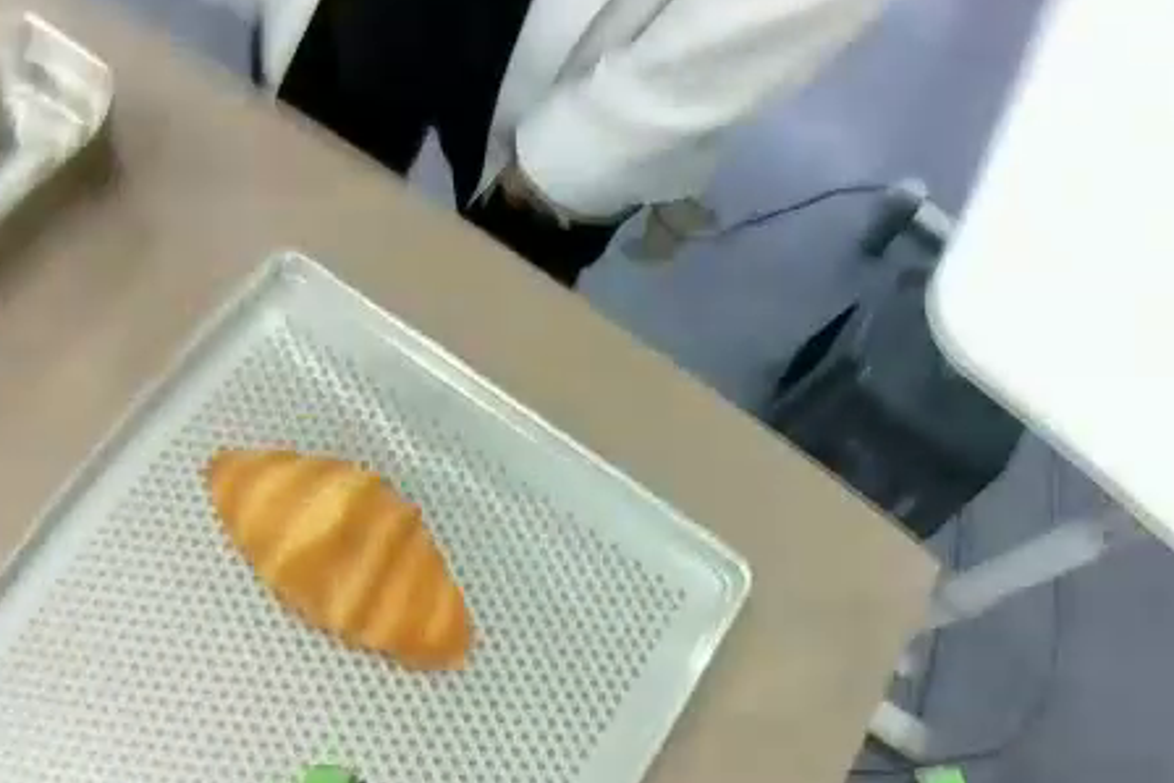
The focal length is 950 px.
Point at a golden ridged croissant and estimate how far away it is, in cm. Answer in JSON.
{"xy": [344, 548], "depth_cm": 39.3}
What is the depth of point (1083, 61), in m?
0.778
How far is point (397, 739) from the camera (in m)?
0.419
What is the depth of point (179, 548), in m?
0.417
